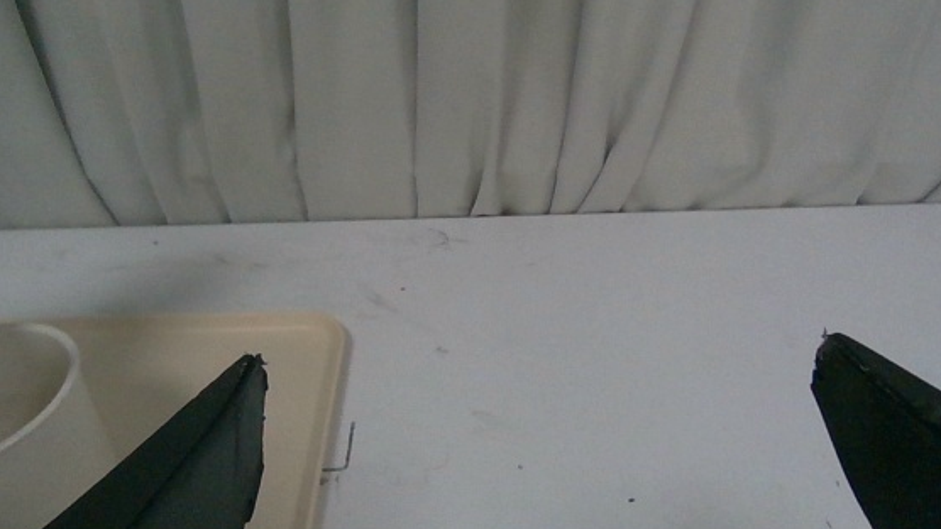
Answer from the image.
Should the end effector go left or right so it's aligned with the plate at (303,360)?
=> Left, as far as I can tell.
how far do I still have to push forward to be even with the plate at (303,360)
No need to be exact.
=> Still 27 centimeters.
